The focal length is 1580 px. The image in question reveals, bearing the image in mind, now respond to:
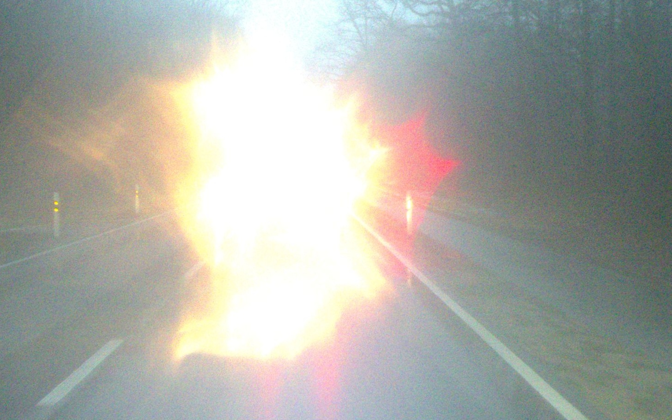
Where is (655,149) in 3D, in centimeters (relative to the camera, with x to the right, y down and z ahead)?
(722, -137, 3578)

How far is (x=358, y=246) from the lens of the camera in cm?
2993

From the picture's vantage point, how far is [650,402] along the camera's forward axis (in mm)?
10904

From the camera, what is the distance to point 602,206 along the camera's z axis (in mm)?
44007

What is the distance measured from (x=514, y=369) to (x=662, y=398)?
1817 mm

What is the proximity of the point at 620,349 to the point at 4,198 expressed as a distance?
43471 millimetres

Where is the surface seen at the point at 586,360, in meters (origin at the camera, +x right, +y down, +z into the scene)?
(2.20, 1.31, 13.92)

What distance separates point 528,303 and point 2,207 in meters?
36.6

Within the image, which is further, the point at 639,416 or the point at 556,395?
the point at 556,395

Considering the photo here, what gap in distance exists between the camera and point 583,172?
56.2 m

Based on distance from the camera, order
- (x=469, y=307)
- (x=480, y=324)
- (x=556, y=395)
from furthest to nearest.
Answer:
1. (x=469, y=307)
2. (x=480, y=324)
3. (x=556, y=395)

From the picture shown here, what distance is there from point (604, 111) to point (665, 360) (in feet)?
142

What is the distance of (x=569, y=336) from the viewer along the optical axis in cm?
1538

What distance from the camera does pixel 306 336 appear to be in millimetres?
29950

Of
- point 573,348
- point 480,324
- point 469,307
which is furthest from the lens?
point 469,307

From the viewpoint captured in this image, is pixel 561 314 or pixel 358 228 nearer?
pixel 561 314

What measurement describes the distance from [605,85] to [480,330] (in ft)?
135

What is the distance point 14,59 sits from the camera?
61.3 metres

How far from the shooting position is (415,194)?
3768 cm

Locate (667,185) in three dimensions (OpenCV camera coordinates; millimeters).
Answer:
(7466, -540, 35699)

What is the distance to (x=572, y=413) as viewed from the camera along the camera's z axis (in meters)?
10.2

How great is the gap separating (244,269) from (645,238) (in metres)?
10.2
